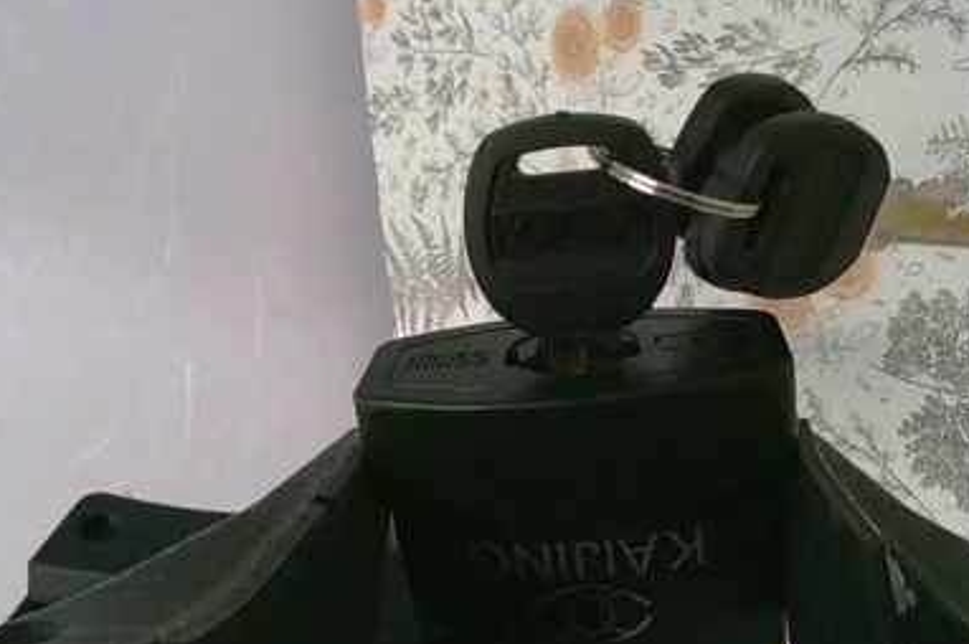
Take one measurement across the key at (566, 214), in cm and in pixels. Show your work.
True span ~ 2.7 cm
Opposite edges: (549, 118), (588, 332)
Apparent span = sqrt((588 - 549)**2 + (332 - 118)**2) = 218 px
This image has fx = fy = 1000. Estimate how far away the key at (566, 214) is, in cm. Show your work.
Depth = focal length * true span / apparent span = 1000 * 2.7 / 218 = 12.4 cm
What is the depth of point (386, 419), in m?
0.125
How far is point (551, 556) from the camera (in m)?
0.129
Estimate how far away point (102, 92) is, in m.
0.662
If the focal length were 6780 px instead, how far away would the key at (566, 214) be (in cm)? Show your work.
Depth = focal length * true span / apparent span = 6780 * 2.7 / 218 = 84.0 cm
